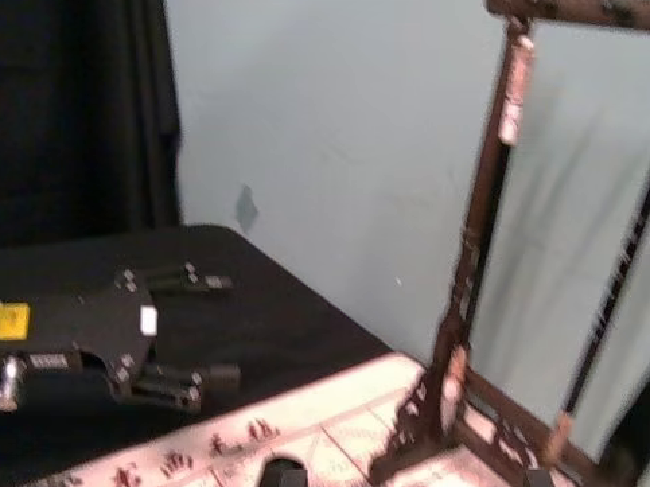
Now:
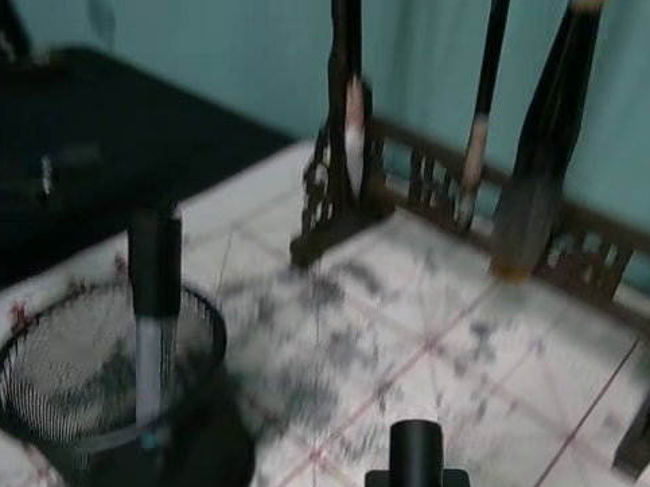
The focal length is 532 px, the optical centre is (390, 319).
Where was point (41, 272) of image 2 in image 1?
[147, 440]
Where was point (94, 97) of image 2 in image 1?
[224, 277]
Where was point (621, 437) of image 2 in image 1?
out of view
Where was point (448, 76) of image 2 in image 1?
[536, 337]
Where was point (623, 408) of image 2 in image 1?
out of view
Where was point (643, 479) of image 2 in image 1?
out of view
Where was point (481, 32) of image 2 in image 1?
[571, 312]
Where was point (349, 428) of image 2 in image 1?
out of view
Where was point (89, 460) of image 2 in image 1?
out of view
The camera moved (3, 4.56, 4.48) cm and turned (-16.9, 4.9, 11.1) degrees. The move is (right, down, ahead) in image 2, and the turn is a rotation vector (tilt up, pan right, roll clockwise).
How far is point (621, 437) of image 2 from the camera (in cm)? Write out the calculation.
Match in image 1: out of view, so can't triangulate
Depth ≈ 29.5 cm
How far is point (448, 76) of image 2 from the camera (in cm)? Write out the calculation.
Match in image 1: (536, 337)
Lens distortion: small
Without the rotation = (536, 337) rotated by (16.9, -4.9, -11.1) degrees = (478, 154)
Disparity in y = 154 − 76 = 78 px
Pixels from centre = 154 − 319 = -165 px
Depth = (focal length × move down − pixels from centre × move ahead) ÷ disparity = (532 × 4.56 − (-165) × 4.48) ÷ 78 = (2425.92 − (-739.2)) ÷ 78 = 3165.12 ÷ 78 = 40.6 cm
